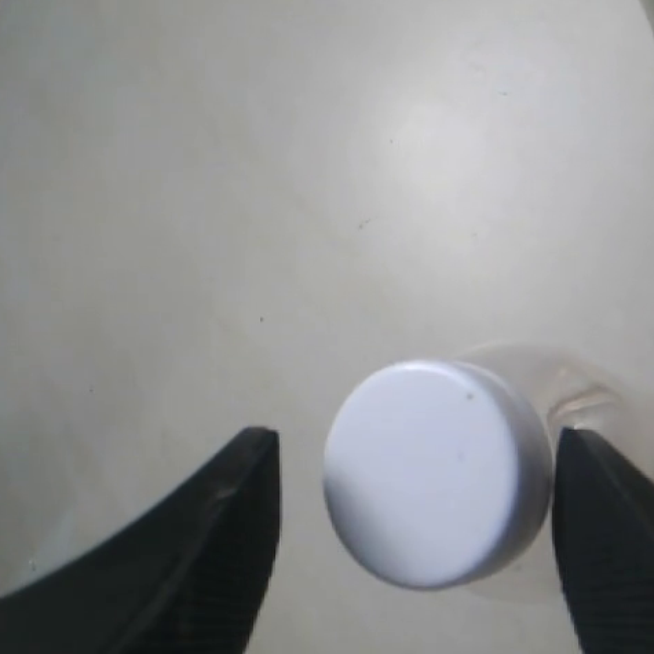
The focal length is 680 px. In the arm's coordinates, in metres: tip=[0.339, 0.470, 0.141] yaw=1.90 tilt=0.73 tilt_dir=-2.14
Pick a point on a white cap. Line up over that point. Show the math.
White cap: at (434, 467)
Where the gripper would land: (420, 475)
Offset right in the picture ≈ 0.007 m
Offset up in the picture ≈ 0.002 m
Picture right, in the arm's axes = (cos(yaw), sin(yaw)) = (cos(1.90), sin(1.90)) = (-0.323, 0.946)
Picture up, in the arm's axes = (-sin(yaw), cos(yaw)) = (-0.946, -0.323)
Move = offset right × picture right + offset up × picture up = 0.007 × (-0.323, 0.946) + 0.002 × (-0.946, -0.323) = (-0.004, 0.006) m
Target = tip + move = (0.339, 0.470) + (-0.004, 0.006) = (0.335, 0.476) m
Length of the move = √((-0.004)² + 0.006²) = 0.007 m
Lined up to begin with (within 0.02 m)? 0.007 < 0.02, so yes
